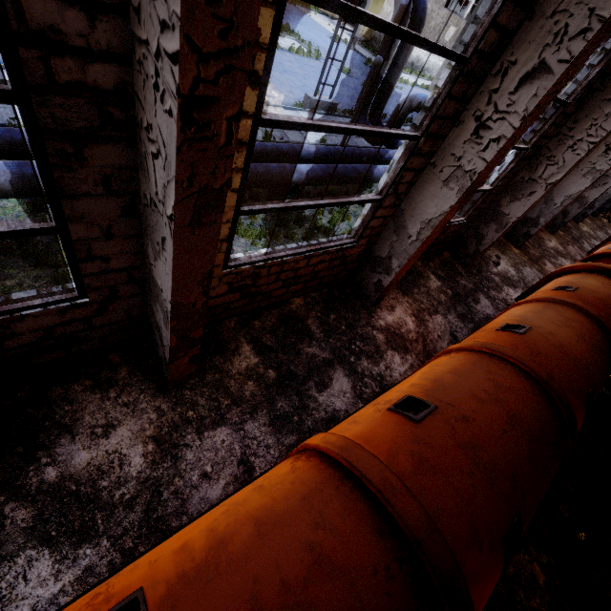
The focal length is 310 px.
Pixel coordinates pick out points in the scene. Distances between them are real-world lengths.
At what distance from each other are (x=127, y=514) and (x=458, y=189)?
6.38 meters

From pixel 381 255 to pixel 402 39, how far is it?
3.77m

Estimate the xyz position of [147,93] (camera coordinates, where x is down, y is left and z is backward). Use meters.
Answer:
(-1.40, 1.04, -2.01)

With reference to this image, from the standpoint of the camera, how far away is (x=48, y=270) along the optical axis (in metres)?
5.41

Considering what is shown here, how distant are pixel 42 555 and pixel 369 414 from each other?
371 cm

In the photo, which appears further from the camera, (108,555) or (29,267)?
(29,267)

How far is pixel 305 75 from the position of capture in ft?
60.6

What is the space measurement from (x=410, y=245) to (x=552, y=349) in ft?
9.19

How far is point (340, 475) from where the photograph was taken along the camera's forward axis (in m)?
2.69

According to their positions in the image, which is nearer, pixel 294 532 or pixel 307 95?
pixel 294 532

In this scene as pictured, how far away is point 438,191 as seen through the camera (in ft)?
16.9

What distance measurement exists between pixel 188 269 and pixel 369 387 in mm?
4255

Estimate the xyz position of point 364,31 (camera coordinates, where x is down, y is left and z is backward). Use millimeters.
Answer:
(-30940, -6618, -34438)

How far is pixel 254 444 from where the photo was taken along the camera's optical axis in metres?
4.46

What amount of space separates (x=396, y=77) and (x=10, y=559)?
1629 centimetres

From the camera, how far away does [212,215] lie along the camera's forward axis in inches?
96.0

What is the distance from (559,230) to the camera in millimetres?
15742

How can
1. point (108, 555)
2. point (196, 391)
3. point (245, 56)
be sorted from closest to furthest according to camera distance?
point (245, 56) → point (108, 555) → point (196, 391)

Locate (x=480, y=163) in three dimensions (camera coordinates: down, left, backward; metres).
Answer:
(-2.12, -2.62, -4.57)

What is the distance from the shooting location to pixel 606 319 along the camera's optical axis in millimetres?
6008

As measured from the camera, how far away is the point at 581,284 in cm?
707

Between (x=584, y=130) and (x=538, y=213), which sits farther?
(x=538, y=213)

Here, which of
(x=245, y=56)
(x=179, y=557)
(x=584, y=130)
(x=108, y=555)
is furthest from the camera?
(x=584, y=130)
